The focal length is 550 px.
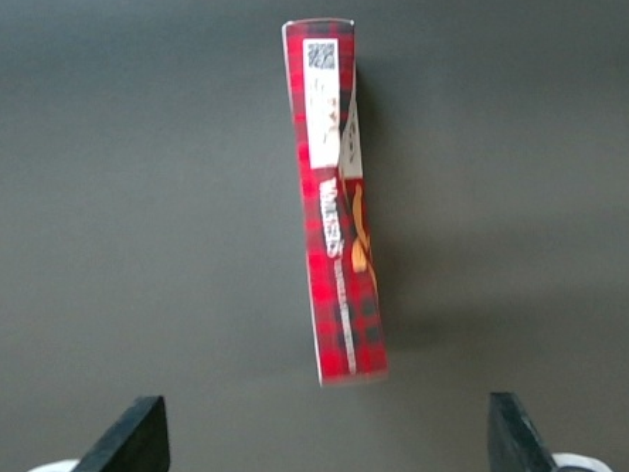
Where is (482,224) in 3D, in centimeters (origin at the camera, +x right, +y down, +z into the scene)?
(12.9, -0.9, 41.0)

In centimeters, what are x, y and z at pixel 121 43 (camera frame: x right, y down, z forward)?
(-14.2, -14.3, 41.6)

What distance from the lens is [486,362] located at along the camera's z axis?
0.419 meters

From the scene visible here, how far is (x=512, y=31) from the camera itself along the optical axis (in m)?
0.395

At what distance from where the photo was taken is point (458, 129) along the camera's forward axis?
405mm

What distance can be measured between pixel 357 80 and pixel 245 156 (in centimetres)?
10.2

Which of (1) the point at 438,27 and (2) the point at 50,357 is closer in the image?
(1) the point at 438,27

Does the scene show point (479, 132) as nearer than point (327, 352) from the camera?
No

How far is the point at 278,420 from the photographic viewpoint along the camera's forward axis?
1.428 feet

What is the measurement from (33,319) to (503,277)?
14.26 inches

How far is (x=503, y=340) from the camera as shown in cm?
41.7

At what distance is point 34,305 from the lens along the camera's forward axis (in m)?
0.440

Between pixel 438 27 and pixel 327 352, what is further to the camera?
pixel 438 27

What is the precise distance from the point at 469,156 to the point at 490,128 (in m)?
0.027

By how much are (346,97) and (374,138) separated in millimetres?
107

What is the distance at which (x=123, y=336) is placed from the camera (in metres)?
0.438

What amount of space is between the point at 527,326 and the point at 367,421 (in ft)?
0.476

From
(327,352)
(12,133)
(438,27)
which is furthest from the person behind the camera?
(12,133)

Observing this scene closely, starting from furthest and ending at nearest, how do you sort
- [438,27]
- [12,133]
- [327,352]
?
[12,133] → [438,27] → [327,352]

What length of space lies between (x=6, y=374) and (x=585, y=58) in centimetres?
50.5

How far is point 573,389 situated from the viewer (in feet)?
1.365

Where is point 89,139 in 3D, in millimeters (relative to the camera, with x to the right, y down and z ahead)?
(-167, -73, 425)

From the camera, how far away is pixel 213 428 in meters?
0.439
